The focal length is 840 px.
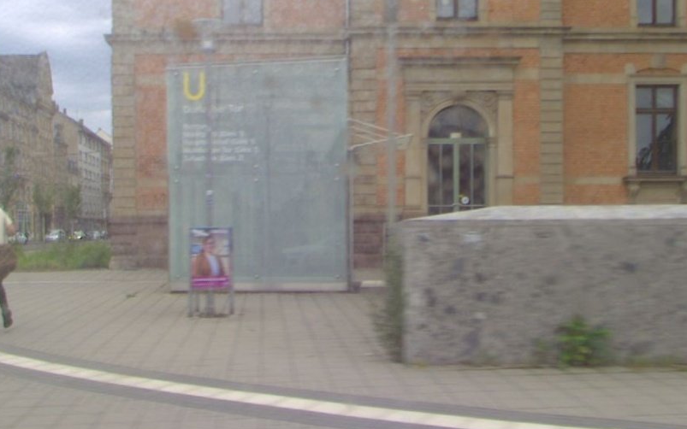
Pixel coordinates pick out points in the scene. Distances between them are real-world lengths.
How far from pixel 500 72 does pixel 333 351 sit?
17108mm

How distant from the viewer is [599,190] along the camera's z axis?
2558cm

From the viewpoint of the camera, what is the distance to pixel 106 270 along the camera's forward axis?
77.6ft

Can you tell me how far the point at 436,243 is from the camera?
7929mm

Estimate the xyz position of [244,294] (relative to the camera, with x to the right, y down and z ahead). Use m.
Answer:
(-1.86, 1.44, 15.46)

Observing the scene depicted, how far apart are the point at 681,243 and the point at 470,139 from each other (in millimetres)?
23005

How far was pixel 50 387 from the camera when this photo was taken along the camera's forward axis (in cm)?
705

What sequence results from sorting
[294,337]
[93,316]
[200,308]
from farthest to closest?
[200,308]
[93,316]
[294,337]

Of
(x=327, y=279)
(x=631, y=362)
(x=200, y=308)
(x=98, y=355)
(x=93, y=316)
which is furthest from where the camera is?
(x=327, y=279)

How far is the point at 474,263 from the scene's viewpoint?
26.1ft

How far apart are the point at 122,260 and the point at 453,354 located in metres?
17.8

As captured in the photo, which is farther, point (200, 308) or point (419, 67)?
point (419, 67)

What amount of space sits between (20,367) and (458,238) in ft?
14.4

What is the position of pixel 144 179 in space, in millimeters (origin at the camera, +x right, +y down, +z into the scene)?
(-5861, -999, 24258)

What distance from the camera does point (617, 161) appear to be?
2564cm

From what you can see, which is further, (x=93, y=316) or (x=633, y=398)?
(x=93, y=316)

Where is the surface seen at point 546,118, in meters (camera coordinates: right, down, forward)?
(5.72, -2.63, 24.61)

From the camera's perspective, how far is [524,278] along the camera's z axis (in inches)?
312

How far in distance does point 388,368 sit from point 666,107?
2125cm

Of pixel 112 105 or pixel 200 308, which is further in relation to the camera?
pixel 112 105

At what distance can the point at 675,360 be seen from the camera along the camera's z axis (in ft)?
25.6

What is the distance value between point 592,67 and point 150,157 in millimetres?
13323

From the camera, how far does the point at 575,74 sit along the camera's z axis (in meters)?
25.6
